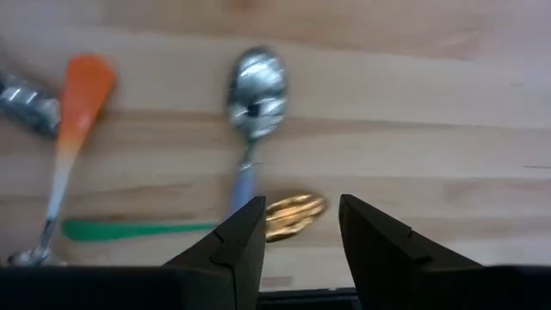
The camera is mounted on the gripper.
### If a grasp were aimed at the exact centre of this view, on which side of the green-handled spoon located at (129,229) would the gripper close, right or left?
right

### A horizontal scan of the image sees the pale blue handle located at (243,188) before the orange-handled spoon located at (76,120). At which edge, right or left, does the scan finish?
left

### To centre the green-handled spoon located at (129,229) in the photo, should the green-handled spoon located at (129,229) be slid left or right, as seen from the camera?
right

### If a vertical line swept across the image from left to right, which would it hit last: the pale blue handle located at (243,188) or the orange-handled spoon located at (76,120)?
the pale blue handle

